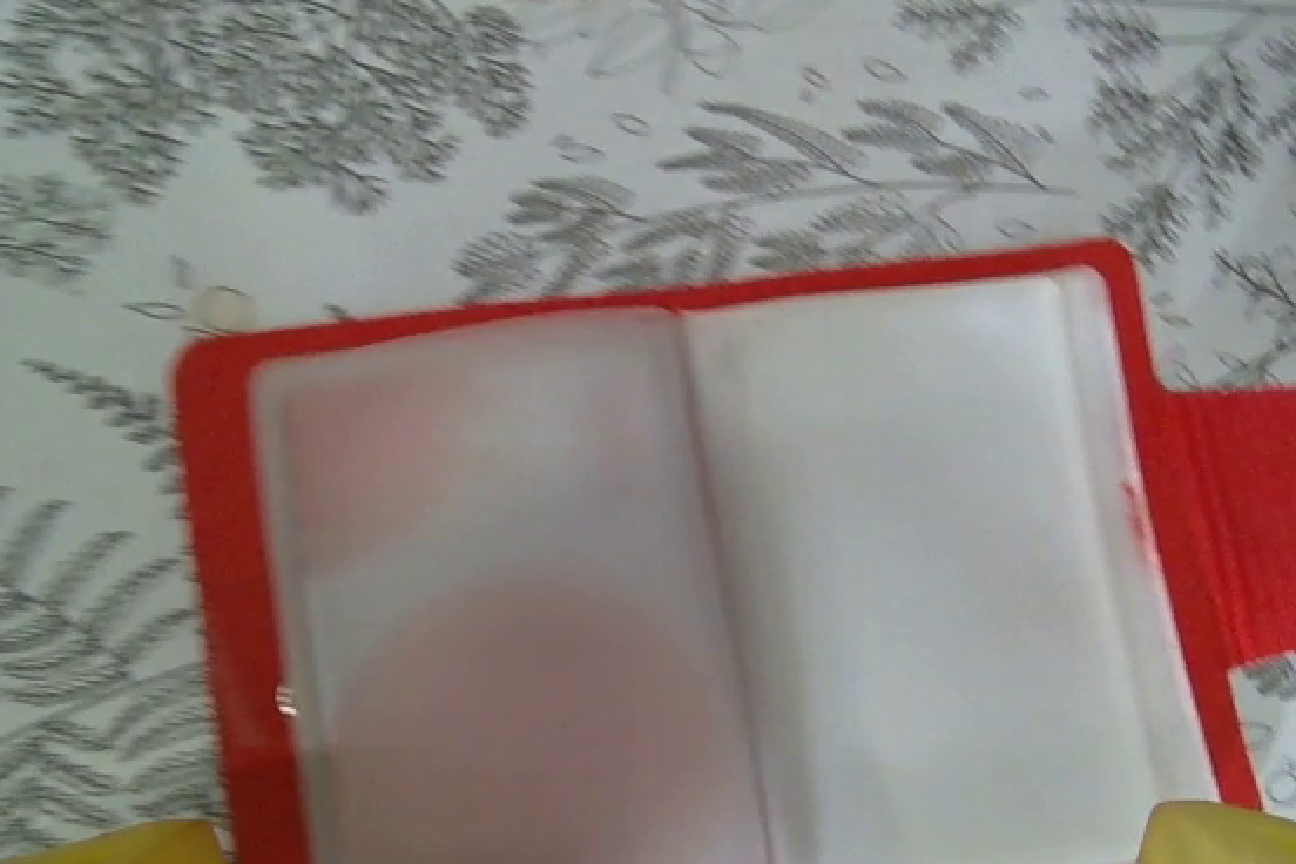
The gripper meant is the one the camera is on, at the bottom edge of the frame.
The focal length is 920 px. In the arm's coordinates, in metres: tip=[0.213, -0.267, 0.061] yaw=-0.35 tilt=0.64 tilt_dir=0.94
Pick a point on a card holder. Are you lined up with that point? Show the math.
Card holder: at (703, 639)
Spot straight below the gripper: (624, 805)
Error right in the image ≈ 0.013 m
Error up in the image ≈ 0.024 m
Image right, in the arm's axes = (cos(yaw), sin(yaw)) = (cos(-0.35), sin(-0.35)) = (0.939, -0.343)
Image up, in the arm's axes = (-sin(yaw), cos(yaw)) = (0.343, 0.939)
Move = error right * image right + error up * image up = 0.013 * (0.939, -0.343) + 0.024 * (0.343, 0.939) = (0.020, 0.018) m
Goal = tip + move = (0.213, -0.267) + (0.020, 0.018) = (0.233, -0.249) m
Distance to move = sqrt(0.020^2 + 0.018^2) = 0.027 m
Lined up (within 0.02 m)? 0.027 >= 0.02, so no
